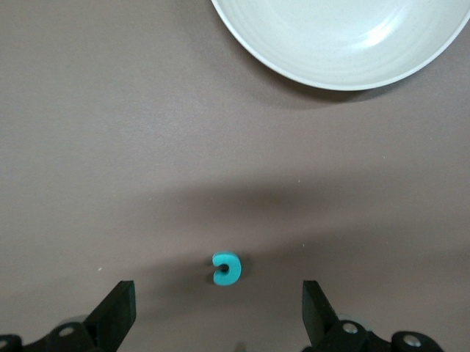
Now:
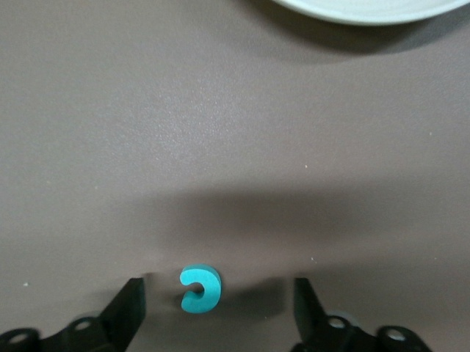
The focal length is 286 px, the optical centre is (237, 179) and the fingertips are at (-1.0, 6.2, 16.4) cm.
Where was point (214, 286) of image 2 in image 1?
[236, 266]
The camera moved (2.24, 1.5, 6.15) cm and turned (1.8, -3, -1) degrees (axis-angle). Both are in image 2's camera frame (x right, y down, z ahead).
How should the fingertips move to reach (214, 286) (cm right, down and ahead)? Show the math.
Match in image 1: (236, 266)
Lens distortion: small
Without the rotation = (236, 266) rotated by (-1.8, 3, 1) degrees = (249, 276)
Disparity in x = 249 - 214 = 35 px
Pixels from centre = 249 - 237 = 12 px
Depth = (focal length · move right - pixels from centre · move ahead) / disparity = (286 · 2.24 - 12 · 6.15) / 35 = (640.64 - 73.8) / 35 = 566.84 / 35 = 16.2 cm
Right of the camera = (x - centre x) · depth / focal length = (214 - 237) · 16.2 / 286 = -1.3 cm
Down from the camera = (y - centre y) · depth / focal length = (286 - 179) · 16.2 / 286 = 6.1 cm
Offset = (right, down, depth) - fingertips = (-1.3, 6.1, 16.2) - (-1.0, 6.2, 16.4) = (-0.3, -0.1, -0.2) cm
Between the fingers? yes
